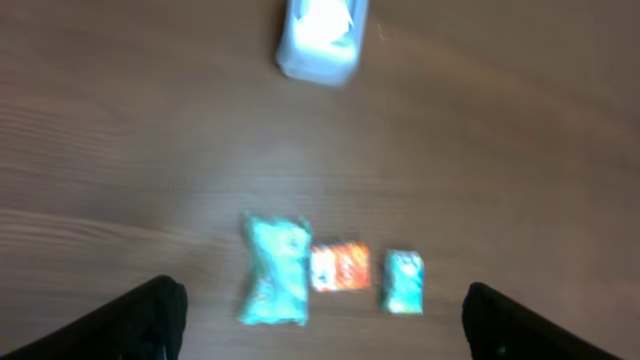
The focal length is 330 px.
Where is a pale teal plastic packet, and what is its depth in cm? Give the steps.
Position in the image: (278, 235)
Opposite edges: (273, 323), (278, 218)
Size in pixels = sqrt((278 - 273)**2 + (323 - 218)**2) = 105 px
Physical size ~ 12.0 cm
Depth = focal length * physical size / size in pixels = 330 * 12.0 / 105 = 37.7 cm
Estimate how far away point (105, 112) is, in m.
0.35
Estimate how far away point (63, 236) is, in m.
0.33
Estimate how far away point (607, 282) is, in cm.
63.2
